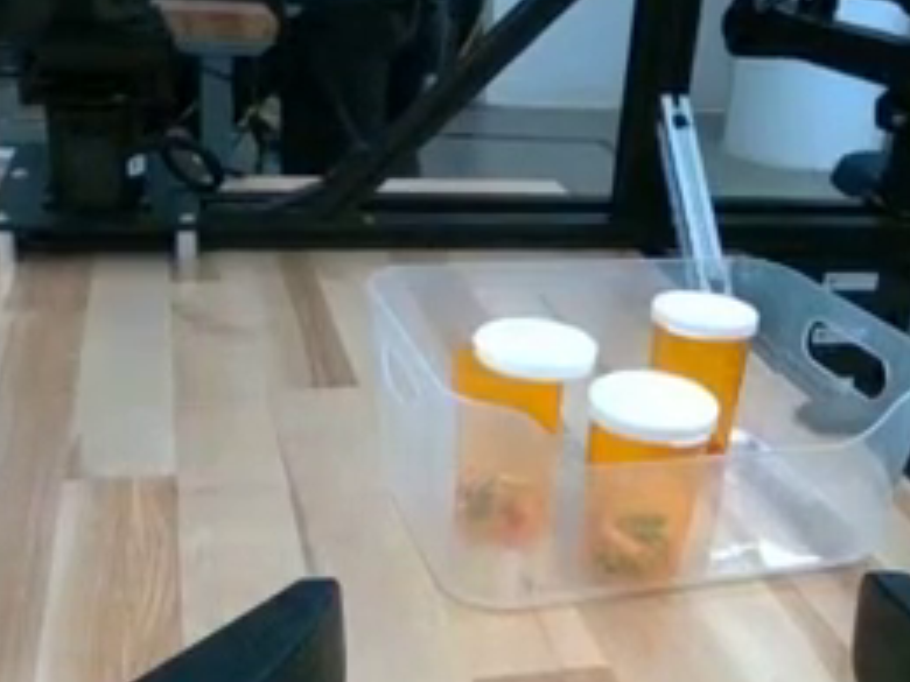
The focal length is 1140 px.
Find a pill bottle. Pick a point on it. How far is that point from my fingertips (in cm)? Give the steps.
Where the fingertips would meet: at (614, 629), depth: about 11.0 cm
Pill bottle: at (652, 414), depth: about 39.4 cm
Forward = object depth - fingertip depth = 39.4 - 11.0 = 28.4 cm
Right of the fingertips: about 4.0 cm
Down from the fingertips: about -2.5 cm
Straight-line distance = sqrt(forward^2 + right^2 + down^2) = sqrt(28.4^2 + 4.0^2 + (-2.5)^2) = 28.8 cm
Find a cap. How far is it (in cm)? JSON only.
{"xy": [705, 316], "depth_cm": 43.5}
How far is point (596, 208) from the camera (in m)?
0.83
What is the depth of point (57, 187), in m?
0.69
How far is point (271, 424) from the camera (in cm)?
51.6
